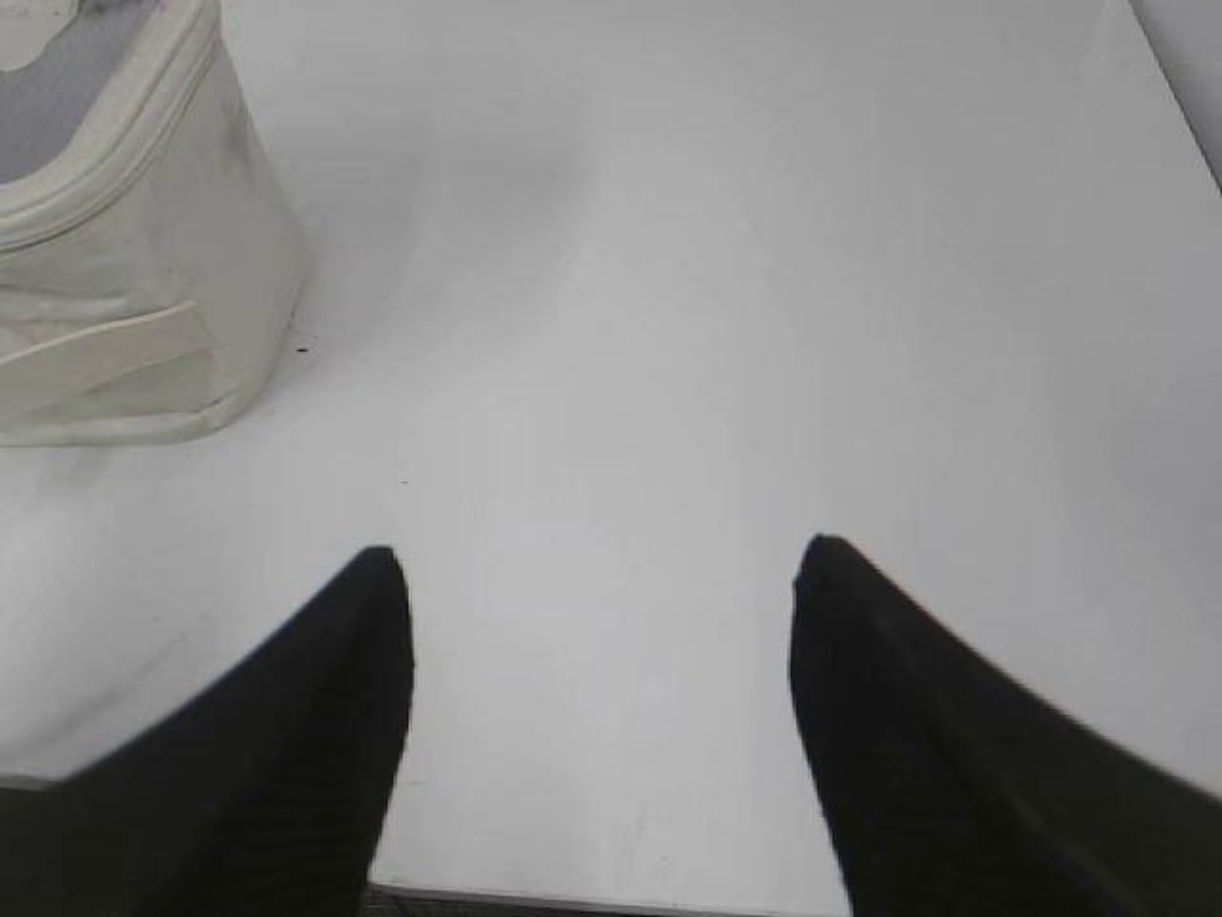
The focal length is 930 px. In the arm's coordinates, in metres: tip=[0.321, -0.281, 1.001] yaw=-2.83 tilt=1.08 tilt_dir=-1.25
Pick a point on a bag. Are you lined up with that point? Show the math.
Bag: at (134, 285)
Where the gripper would land if lowered vertically: below the picture
Error right in the picture ≈ -0.157 m
Error up in the picture ≈ 0.180 m
Picture right, in the arm's axes = (cos(yaw), sin(yaw)) = (cos(-2.83), sin(-2.83)) = (-0.952, -0.307)
Picture up, in the arm's axes = (-sin(yaw), cos(yaw)) = (0.307, -0.952)
Move = error right × picture right + error up × picture up = -0.157 × (-0.952, -0.307) + 0.180 × (0.307, -0.952) = (0.205, -0.123) m
Goal = tip + move = (0.321, -0.281) + (0.205, -0.123) = (0.526, -0.404) m
Distance to move = √(0.205² + (-0.123)²) = 0.239 m
Lined up (within 0.02 m)? 0.239 ≥ 0.02, so no
